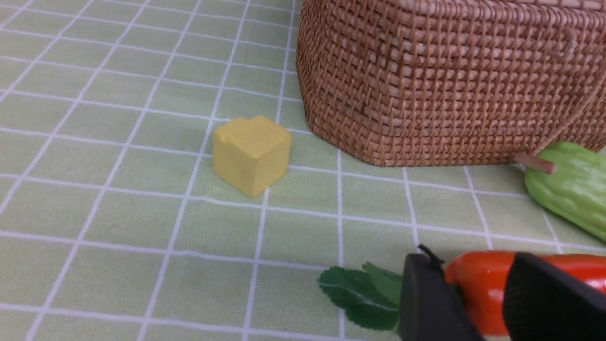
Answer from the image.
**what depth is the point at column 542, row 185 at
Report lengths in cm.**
Roughly 28.4 centimeters

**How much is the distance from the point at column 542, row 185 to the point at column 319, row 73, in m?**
Roughly 0.167 meters

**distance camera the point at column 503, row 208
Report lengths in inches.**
Roughly 11.6 inches

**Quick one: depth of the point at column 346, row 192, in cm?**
Roughly 28.2 centimeters

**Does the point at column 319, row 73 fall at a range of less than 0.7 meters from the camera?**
Yep

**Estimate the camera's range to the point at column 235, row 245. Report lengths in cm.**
Roughly 24.0 centimeters

